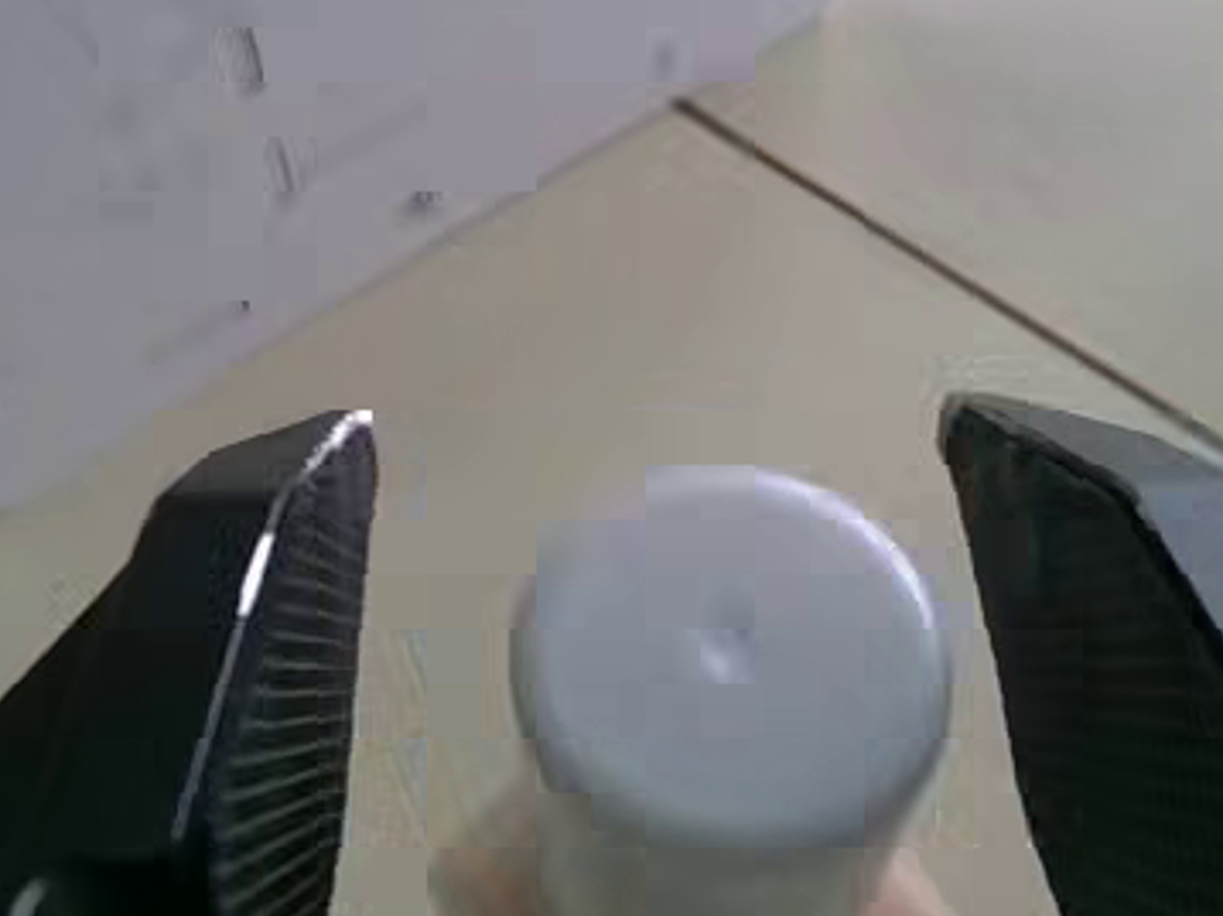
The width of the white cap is 0.028 m.
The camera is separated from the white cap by 0.088 m.
